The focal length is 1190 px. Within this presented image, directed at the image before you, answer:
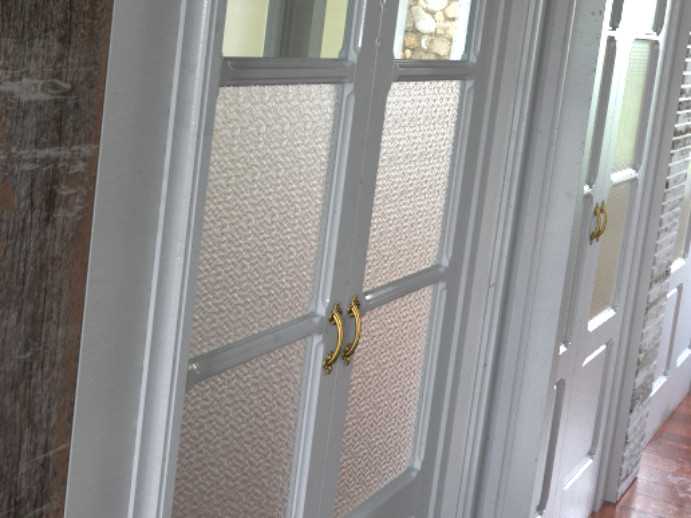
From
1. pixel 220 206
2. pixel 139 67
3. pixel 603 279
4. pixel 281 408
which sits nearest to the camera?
pixel 139 67

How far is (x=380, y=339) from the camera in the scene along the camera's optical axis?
2.21 metres

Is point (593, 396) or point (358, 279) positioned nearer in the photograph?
point (358, 279)

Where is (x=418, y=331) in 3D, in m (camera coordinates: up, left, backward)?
(-0.14, -0.15, -2.36)

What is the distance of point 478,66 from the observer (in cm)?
231

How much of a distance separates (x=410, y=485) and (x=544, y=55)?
0.94m

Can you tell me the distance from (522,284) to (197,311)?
111 cm

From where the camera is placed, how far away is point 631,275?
3884mm

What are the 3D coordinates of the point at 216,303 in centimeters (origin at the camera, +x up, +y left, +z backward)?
(-6, 18, -168)

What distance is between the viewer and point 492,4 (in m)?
2.31

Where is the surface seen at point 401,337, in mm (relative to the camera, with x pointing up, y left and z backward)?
(-150, -108, -2294)

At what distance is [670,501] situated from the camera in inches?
166

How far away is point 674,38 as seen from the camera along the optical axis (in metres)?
3.73

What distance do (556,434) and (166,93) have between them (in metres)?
2.32

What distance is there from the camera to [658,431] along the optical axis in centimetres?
490

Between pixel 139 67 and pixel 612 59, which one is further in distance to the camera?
pixel 612 59

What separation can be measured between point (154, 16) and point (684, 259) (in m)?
3.80

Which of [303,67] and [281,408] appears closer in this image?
[303,67]

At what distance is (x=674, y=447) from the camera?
4.74 metres

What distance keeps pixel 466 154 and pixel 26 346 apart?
1.26 m

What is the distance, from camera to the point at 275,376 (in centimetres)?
188

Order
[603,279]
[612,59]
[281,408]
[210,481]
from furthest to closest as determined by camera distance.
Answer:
[603,279] > [612,59] > [281,408] > [210,481]

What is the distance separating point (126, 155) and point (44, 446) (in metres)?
0.32
